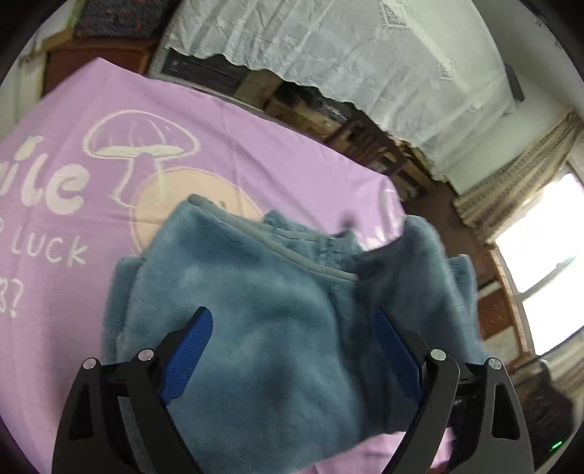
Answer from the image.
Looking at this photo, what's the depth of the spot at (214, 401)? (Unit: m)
0.105
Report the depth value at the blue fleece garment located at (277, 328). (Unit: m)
0.155
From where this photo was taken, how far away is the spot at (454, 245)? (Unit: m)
1.215
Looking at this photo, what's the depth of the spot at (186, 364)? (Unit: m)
0.076
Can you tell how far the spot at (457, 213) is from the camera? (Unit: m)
1.225
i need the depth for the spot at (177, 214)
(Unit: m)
0.128
